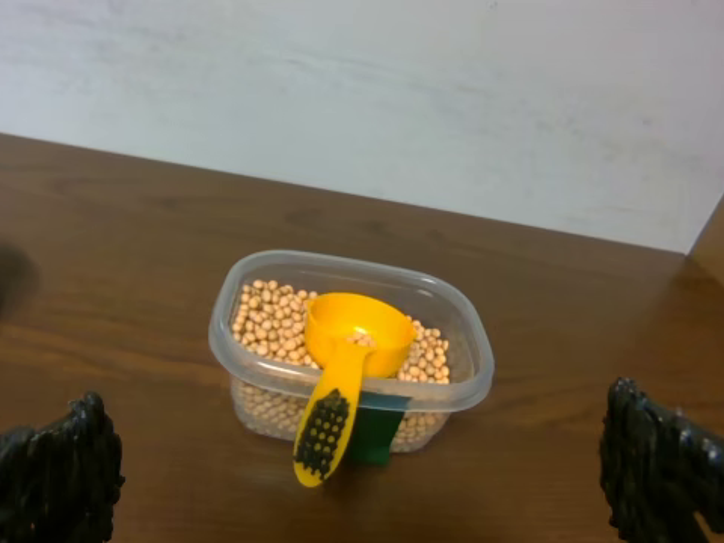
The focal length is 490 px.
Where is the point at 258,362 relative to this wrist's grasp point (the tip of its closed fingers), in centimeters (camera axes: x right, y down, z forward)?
(-4.7, 1.0, 14.1)

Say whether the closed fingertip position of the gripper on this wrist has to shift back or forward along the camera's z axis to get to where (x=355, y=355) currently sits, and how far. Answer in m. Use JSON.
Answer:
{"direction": "forward", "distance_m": 0.157}

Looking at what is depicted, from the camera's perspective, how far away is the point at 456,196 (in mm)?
642

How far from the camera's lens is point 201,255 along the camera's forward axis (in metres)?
0.433

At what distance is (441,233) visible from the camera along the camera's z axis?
0.588 m

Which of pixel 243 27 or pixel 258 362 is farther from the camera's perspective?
pixel 243 27

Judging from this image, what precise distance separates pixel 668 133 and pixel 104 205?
66.5cm

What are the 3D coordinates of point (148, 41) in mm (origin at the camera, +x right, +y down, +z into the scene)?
(-229, -247, 515)

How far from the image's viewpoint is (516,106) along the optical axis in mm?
588

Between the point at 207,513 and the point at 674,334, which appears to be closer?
the point at 207,513

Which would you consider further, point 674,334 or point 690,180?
point 690,180

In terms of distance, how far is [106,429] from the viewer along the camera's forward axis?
9.3 cm

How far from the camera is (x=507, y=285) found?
51.5 centimetres

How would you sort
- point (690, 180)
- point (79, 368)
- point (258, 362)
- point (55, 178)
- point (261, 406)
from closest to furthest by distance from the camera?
1. point (258, 362)
2. point (261, 406)
3. point (79, 368)
4. point (55, 178)
5. point (690, 180)

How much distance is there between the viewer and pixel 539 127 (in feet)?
1.981

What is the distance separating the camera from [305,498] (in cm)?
26.2

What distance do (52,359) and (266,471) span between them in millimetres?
154

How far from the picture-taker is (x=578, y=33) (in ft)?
1.813

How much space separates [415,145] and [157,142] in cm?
30.9

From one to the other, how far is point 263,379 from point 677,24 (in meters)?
0.615

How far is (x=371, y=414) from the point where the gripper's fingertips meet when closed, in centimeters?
16.9

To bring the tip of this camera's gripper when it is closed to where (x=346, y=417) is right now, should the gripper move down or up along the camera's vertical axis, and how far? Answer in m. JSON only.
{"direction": "down", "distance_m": 0.027}

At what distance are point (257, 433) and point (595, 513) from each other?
0.683ft

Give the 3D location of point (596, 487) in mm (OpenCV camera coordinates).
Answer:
(148, 137, 312)

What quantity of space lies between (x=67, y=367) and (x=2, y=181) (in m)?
0.280

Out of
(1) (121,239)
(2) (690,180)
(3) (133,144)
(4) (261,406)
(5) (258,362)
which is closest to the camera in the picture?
(5) (258,362)

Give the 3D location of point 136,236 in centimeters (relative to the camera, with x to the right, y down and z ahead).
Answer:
(-20.4, -3.2, 43.5)
